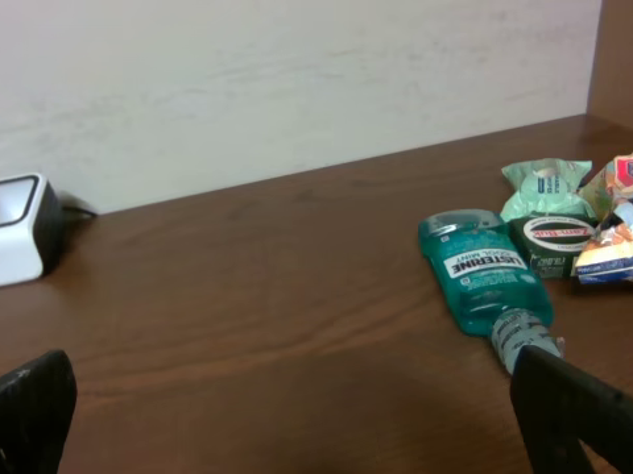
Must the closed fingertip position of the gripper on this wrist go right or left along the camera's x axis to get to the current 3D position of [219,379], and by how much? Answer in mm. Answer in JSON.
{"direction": "left", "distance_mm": 65}

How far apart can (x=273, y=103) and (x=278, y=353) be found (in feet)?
1.162

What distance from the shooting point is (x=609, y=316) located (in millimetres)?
327

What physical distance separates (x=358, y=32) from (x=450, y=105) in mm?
175

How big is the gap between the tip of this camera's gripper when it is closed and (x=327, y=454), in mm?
188

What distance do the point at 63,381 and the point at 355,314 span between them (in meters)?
0.287

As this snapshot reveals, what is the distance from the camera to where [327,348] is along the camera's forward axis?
0.329 meters

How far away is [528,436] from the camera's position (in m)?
0.093

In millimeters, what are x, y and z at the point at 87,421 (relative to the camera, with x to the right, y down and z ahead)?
(-162, 131, 290)

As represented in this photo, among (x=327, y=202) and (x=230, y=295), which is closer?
(x=230, y=295)

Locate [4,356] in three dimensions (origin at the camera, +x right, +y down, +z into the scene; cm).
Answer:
(-27.5, 10.6, 35.7)

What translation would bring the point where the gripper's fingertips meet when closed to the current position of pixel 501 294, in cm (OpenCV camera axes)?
(13.9, 0.7, 22.1)

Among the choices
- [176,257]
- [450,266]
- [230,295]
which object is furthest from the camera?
[176,257]

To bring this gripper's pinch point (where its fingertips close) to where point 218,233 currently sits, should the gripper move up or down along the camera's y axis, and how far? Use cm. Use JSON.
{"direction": "up", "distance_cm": 3.8}

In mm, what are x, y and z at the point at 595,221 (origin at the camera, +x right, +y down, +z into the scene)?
(245, -13, 391)

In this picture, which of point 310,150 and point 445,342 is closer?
point 445,342

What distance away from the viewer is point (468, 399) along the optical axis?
27.9 centimetres

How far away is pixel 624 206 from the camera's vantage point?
0.312 meters

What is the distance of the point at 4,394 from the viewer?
2.72 inches

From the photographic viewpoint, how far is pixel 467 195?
0.508 meters

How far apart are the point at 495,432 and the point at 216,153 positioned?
45.6cm

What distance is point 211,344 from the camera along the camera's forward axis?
34.4cm

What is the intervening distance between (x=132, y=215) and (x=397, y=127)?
15.46 inches

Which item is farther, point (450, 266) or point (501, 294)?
point (450, 266)

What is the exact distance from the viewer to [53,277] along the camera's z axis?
1.502ft

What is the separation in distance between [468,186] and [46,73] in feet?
1.709

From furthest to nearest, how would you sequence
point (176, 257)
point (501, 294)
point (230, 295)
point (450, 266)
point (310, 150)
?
1. point (310, 150)
2. point (176, 257)
3. point (230, 295)
4. point (450, 266)
5. point (501, 294)
